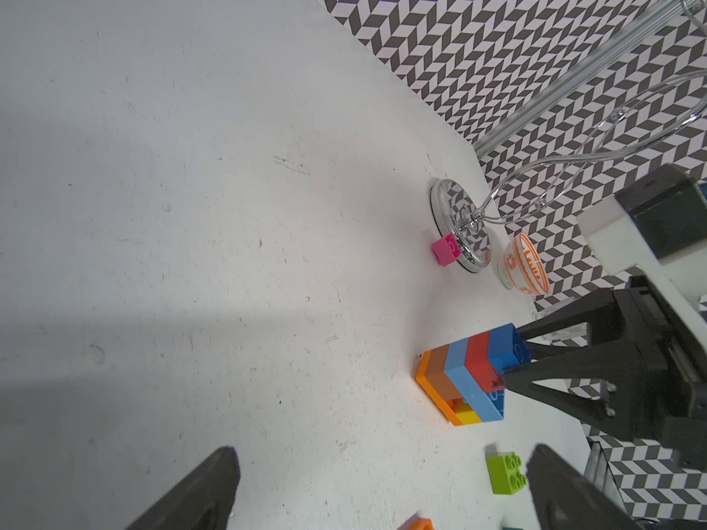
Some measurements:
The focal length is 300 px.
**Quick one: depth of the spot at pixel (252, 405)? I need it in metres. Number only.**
0.159

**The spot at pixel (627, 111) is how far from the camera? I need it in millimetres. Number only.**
617

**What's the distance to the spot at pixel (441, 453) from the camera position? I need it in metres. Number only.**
0.247

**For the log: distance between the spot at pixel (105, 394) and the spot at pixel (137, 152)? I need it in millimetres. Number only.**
120

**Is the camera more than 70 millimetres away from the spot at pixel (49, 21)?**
Yes

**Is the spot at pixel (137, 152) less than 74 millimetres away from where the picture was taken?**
No

